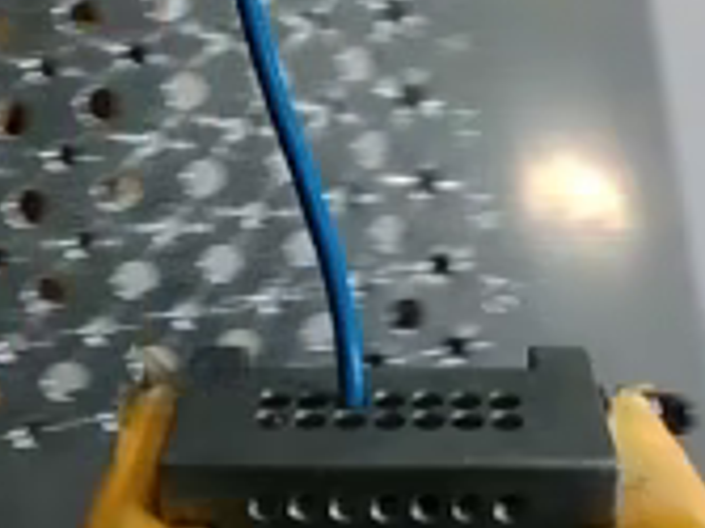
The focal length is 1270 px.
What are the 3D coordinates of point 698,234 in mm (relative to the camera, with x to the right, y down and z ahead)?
(89, -8, 324)

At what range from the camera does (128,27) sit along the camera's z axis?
28.4 centimetres

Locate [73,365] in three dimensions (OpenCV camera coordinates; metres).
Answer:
(-0.063, 0.023, 0.287)

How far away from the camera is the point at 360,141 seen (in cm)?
29.3

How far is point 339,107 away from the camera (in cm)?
29.1

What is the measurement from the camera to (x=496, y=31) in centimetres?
29.4

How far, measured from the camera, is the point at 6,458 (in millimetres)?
287

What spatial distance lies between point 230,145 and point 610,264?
0.094 m

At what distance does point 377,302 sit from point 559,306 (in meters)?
0.044

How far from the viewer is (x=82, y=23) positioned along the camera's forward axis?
28.4cm

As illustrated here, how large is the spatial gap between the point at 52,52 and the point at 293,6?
54 millimetres

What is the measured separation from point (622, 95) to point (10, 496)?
0.553 feet

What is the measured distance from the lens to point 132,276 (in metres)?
0.288

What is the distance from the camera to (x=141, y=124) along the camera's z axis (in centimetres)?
28.6

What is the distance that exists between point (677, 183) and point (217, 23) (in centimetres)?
11.5

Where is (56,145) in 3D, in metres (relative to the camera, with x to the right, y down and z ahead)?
(-0.066, -0.026, 0.284)

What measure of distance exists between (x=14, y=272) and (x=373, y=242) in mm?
81

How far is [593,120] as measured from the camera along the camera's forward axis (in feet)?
0.980
